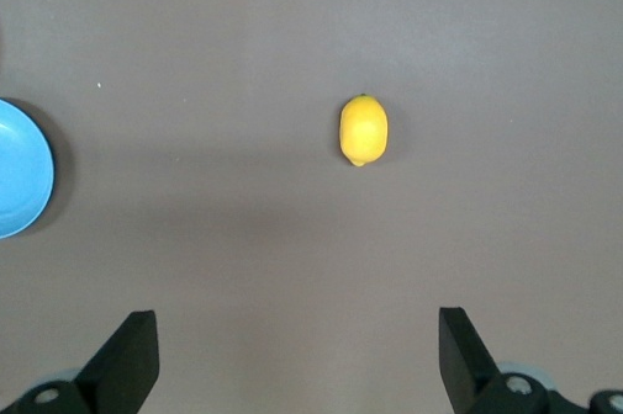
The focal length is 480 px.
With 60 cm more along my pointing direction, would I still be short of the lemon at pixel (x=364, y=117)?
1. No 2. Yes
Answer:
1
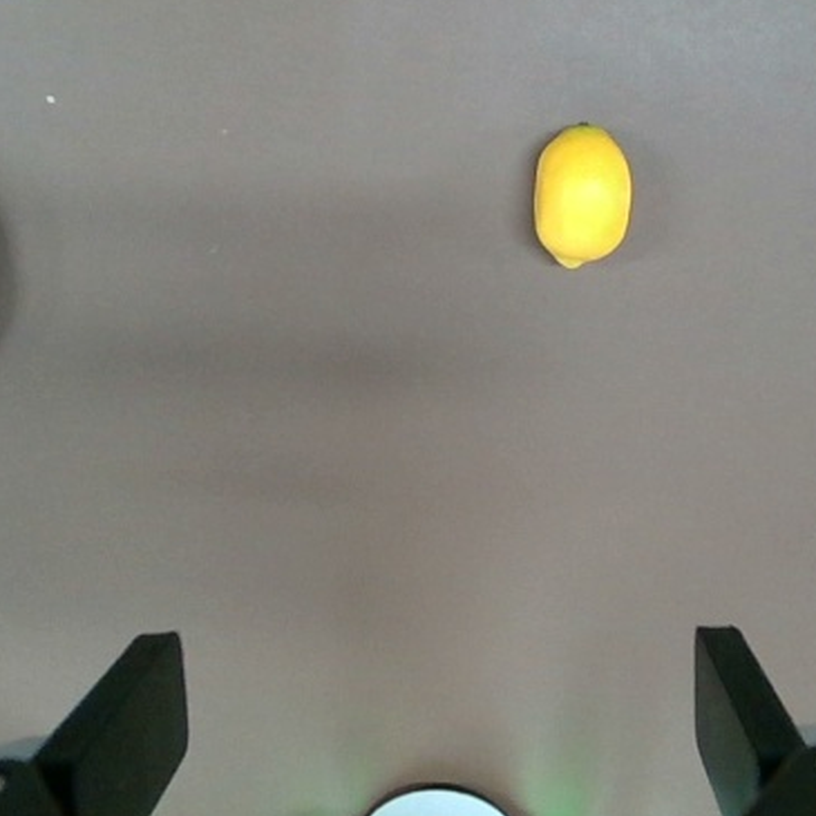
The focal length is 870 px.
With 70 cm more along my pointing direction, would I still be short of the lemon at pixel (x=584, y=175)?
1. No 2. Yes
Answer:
1
